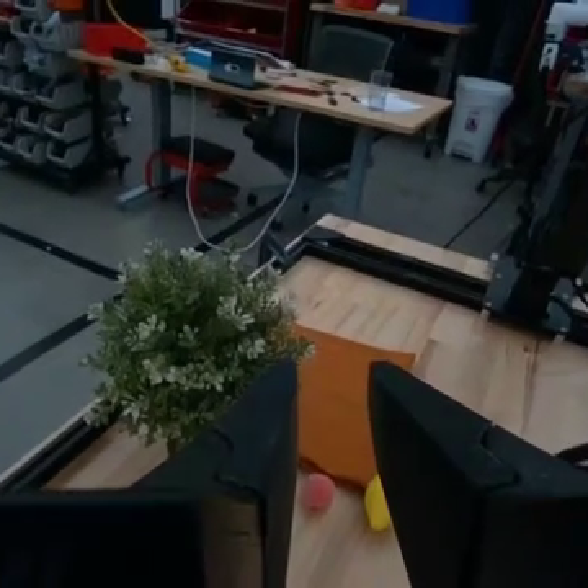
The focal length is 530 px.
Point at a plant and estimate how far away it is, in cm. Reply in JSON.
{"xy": [196, 324], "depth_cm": 41.2}
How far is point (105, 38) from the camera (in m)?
2.760
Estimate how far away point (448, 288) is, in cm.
85.0
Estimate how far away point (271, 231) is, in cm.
295.3
